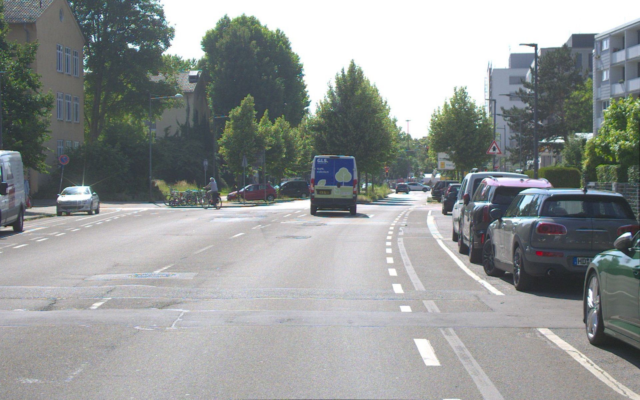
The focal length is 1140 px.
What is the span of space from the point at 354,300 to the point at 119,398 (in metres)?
6.43

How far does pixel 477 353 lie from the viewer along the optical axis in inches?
390

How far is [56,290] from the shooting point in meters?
14.9

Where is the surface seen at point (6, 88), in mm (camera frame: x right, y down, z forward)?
(-15026, -5152, 55088)

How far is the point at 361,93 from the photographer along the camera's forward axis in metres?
79.6

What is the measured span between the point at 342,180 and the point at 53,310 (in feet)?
121

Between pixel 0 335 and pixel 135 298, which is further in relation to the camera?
pixel 135 298

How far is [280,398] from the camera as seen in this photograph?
7.83 m

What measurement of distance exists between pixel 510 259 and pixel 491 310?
503 centimetres

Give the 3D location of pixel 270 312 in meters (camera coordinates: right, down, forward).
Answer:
(-0.52, 1.28, 12.58)

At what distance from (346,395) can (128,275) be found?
32.2 ft

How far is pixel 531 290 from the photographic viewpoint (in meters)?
15.3

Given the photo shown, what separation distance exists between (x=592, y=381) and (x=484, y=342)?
200 centimetres

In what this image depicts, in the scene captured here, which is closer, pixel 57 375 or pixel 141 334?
pixel 57 375

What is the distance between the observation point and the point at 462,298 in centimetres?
1445

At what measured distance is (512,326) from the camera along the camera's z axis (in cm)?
1179

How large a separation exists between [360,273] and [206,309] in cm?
549

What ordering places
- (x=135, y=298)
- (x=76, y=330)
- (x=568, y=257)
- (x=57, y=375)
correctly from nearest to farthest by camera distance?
(x=57, y=375)
(x=76, y=330)
(x=135, y=298)
(x=568, y=257)

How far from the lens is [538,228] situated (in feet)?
51.2

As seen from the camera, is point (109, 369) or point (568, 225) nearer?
point (109, 369)

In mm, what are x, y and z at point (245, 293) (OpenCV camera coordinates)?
(-929, 1242, 14636)

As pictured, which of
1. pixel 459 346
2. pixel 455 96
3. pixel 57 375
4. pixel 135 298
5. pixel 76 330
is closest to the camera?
pixel 57 375

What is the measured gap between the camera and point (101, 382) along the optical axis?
8.30 metres
